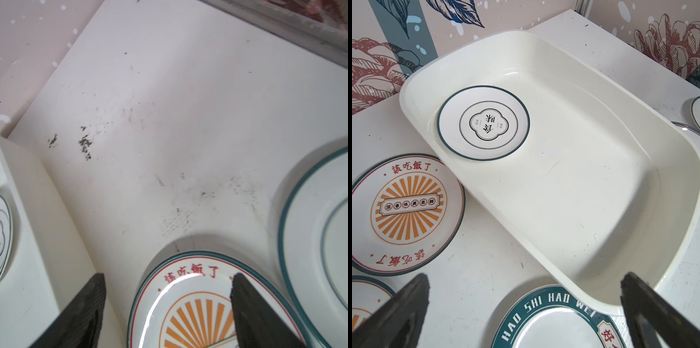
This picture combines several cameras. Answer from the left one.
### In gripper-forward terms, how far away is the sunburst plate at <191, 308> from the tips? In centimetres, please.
Roughly 6.0 centimetres.

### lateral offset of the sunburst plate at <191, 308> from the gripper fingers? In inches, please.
Right: 1.0 inches.

